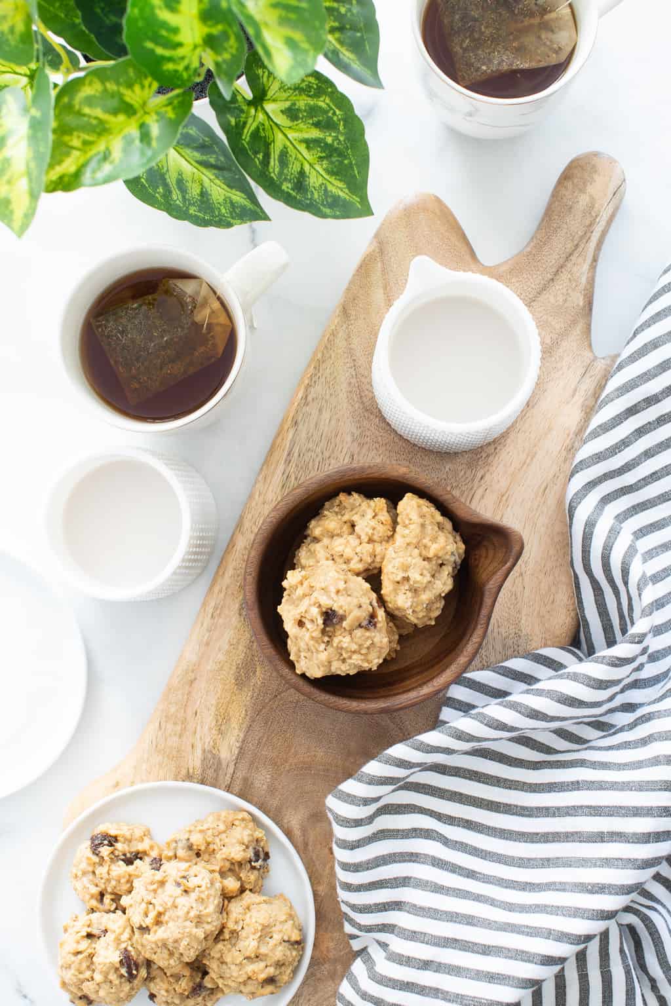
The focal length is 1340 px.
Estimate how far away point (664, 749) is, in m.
0.671
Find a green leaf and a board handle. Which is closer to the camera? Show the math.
Green leaf: pixel (298, 141), depth ≈ 59.1 cm
Board handle: pixel (569, 232), depth ≈ 72.4 cm
Depths: 59.1 < 72.4
Answer: green leaf
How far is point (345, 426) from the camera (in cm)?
71.3
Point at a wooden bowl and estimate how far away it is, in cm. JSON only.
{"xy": [417, 648], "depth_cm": 67.5}
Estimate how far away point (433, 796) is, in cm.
69.2
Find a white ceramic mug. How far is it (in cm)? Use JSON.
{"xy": [169, 257], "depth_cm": 65.3}
